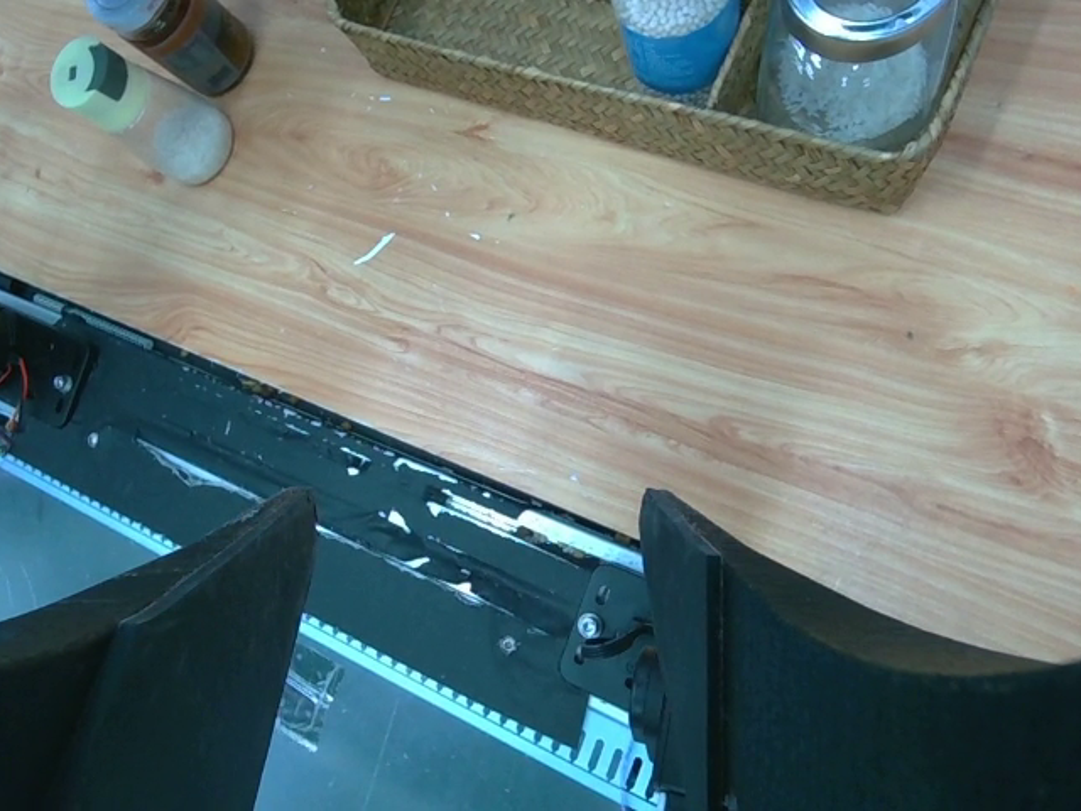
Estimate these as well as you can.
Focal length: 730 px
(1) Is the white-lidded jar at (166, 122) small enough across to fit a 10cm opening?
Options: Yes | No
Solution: Yes
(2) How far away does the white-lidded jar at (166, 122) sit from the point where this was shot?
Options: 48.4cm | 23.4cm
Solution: 48.4cm
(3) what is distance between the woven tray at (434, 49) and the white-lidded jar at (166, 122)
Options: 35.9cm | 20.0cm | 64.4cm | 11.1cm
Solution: 20.0cm
